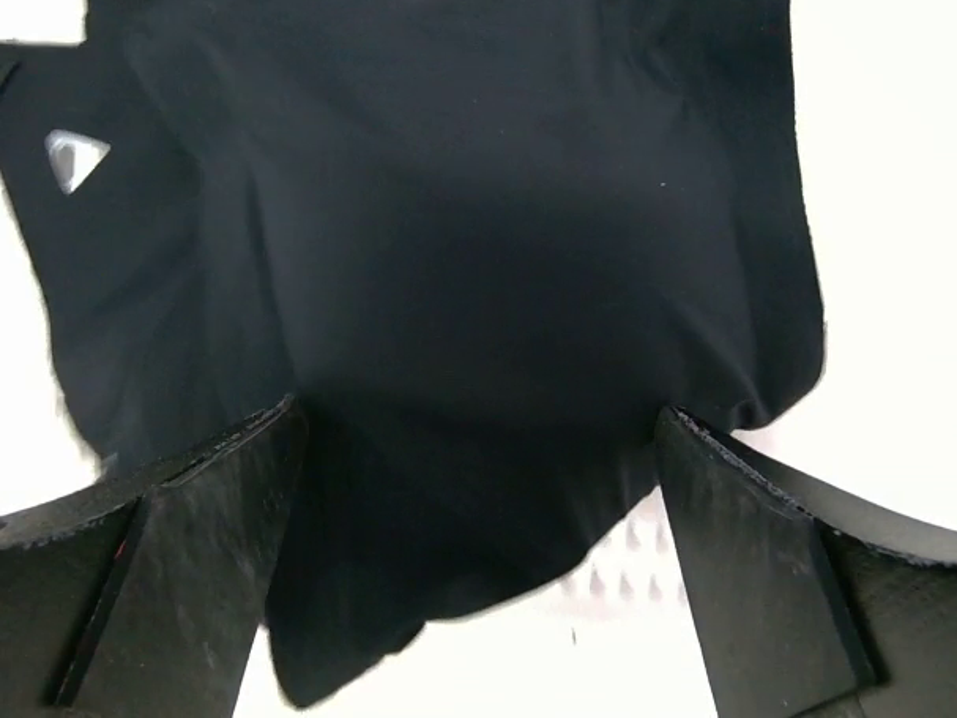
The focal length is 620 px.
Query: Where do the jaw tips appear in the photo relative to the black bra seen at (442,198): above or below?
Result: Below.
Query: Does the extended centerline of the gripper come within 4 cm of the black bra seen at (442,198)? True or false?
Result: True.
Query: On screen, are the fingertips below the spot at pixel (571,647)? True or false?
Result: False.
